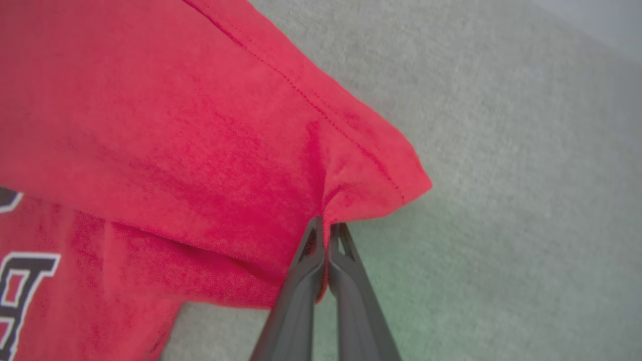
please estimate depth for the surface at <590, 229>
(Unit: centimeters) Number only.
14.6
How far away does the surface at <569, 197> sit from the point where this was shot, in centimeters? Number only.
14.7
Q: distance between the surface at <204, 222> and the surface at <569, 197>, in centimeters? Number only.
21.1
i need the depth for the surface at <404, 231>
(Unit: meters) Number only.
0.132
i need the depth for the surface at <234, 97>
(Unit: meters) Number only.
0.125
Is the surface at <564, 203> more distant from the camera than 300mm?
no
